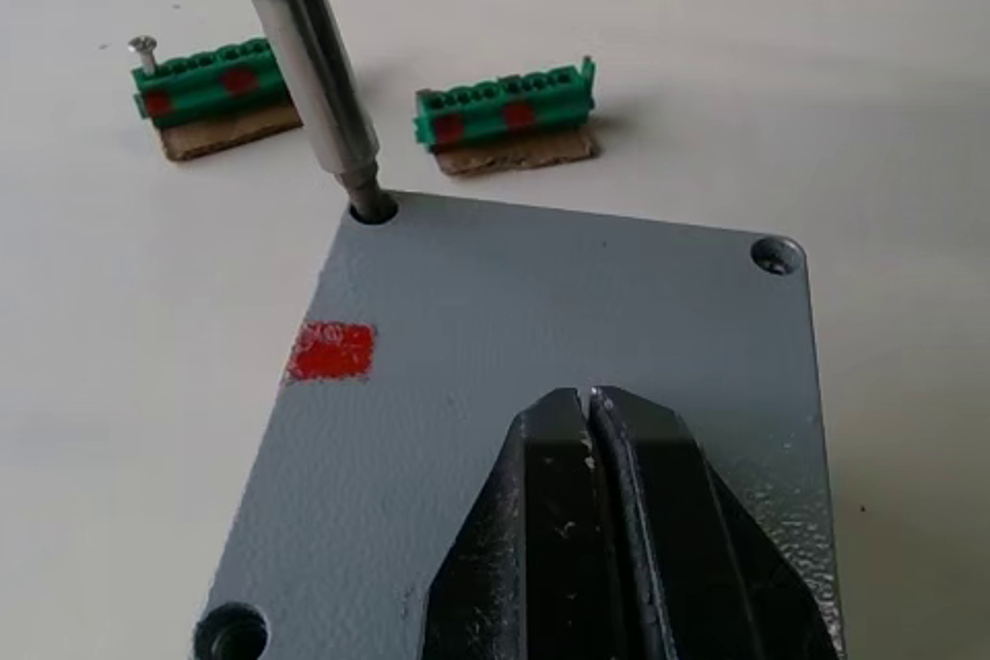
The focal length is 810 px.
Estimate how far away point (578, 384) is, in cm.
10.5
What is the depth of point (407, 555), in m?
0.10
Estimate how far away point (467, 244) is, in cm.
12.3
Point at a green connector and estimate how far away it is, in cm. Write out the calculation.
Location: (539, 100)
Edges: (414, 126), (590, 90)
Span in pixels = √((590 - 414)² + (126 - 90)²) = 180 px
True span ≈ 4.6 cm
Depth = focal length × true span / span in pixels = 810 × 4.6 / 180 = 20.7 cm
